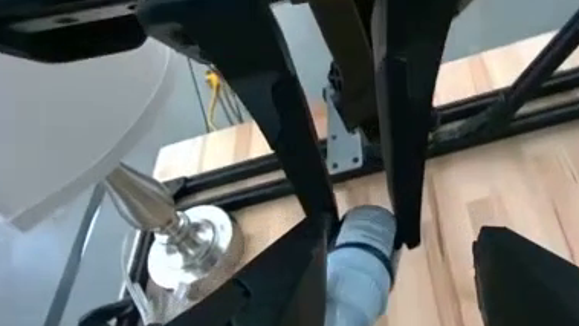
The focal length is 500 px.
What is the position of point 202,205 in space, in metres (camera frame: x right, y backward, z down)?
(-0.122, -0.740, 0.061)

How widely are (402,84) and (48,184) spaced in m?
0.369

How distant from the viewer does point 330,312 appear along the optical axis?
0.105 m

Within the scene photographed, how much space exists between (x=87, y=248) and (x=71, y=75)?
1989 millimetres

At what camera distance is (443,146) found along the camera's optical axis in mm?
633

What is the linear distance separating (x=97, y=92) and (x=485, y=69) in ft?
1.751

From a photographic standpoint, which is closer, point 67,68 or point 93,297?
point 67,68

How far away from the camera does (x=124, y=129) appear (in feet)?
1.512

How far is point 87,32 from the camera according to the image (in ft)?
0.546

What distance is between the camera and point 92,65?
441 mm

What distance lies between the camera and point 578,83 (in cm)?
60.9

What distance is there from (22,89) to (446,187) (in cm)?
45.7

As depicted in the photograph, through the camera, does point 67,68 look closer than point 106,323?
Yes

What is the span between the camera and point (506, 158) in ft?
1.957

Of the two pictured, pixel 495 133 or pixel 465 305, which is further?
pixel 495 133

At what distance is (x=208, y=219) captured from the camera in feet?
2.310

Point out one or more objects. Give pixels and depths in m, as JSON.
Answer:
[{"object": "cap", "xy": [361, 250], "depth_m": 0.118}]

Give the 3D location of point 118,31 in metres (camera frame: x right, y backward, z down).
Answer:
(-0.054, -0.168, -0.043)
